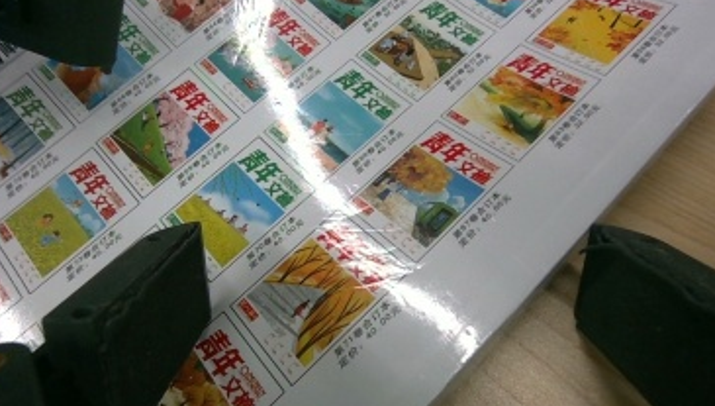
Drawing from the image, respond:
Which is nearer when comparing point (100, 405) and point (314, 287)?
point (100, 405)

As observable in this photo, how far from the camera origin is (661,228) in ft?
0.34

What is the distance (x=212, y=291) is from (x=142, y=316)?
0.03 m

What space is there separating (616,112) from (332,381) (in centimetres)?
9.3

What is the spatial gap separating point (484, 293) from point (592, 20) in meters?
0.09

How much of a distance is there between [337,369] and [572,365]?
2.09 inches

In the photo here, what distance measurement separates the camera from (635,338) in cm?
7.1

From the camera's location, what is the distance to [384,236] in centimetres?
9.0

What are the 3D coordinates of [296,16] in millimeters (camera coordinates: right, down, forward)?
(-20, -60, 138)

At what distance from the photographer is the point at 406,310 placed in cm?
8.1

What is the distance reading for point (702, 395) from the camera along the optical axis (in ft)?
0.20

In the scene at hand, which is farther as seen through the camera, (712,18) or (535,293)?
(712,18)

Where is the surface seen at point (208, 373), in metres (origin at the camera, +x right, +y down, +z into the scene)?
(-0.029, 0.033, 0.081)

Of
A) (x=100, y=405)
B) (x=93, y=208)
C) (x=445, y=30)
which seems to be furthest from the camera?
(x=445, y=30)

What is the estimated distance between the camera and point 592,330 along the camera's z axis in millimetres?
86

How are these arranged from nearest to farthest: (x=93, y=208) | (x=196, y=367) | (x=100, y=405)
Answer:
(x=100, y=405) < (x=196, y=367) < (x=93, y=208)

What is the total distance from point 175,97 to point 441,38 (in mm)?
81

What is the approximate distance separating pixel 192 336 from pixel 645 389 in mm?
79

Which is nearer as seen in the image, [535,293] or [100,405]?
[100,405]

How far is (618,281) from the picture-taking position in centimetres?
7.4

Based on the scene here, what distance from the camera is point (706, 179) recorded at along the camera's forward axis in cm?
10.9

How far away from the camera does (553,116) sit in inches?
3.81

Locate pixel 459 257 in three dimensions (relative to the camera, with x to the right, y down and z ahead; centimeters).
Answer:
(2.0, 1.1, 8.4)
